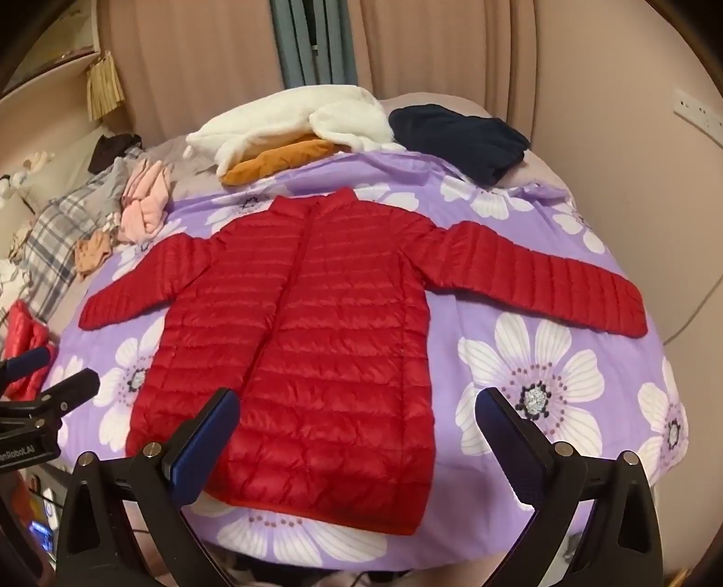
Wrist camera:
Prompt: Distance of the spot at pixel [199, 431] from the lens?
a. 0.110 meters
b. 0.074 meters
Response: b. 0.074 meters

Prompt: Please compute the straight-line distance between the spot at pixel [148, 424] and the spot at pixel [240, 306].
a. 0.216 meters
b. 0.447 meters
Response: a. 0.216 meters

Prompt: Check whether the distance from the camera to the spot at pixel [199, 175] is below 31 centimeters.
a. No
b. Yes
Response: a. No

